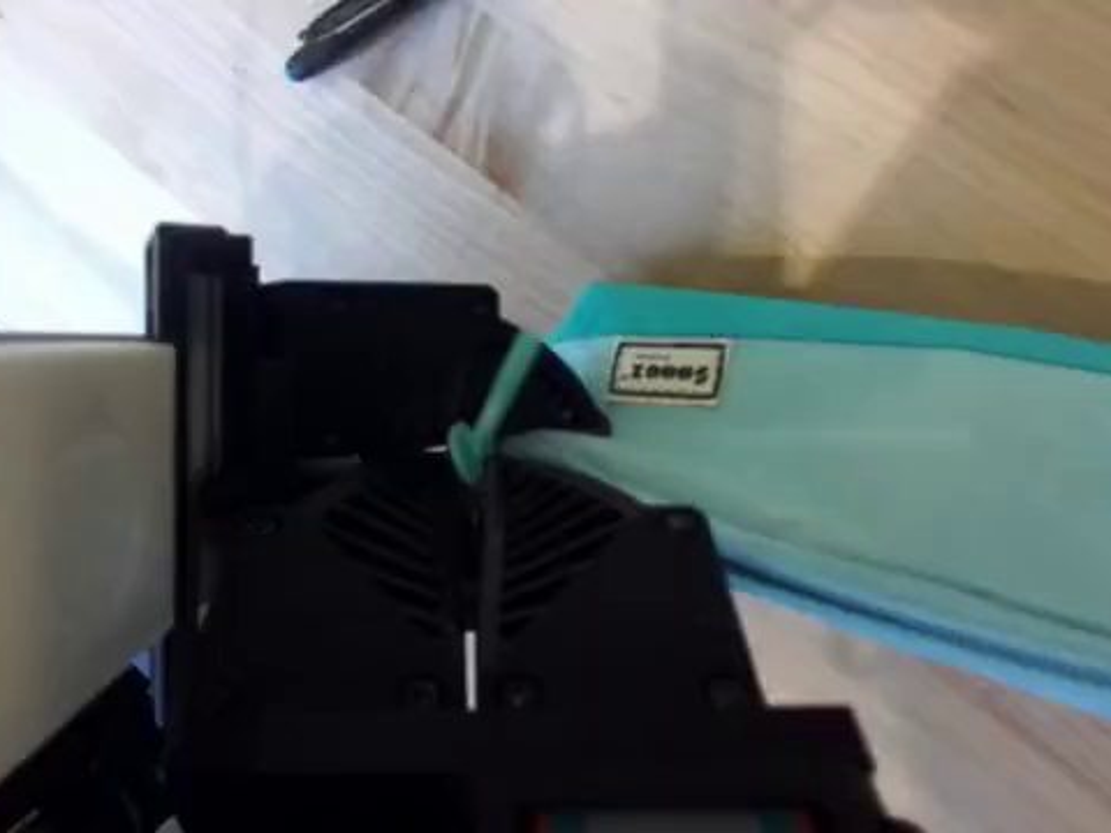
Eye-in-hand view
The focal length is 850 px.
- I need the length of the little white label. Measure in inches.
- Probably 1.2 in.
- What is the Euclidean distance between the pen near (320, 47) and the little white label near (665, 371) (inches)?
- My estimate is 6.7 in.
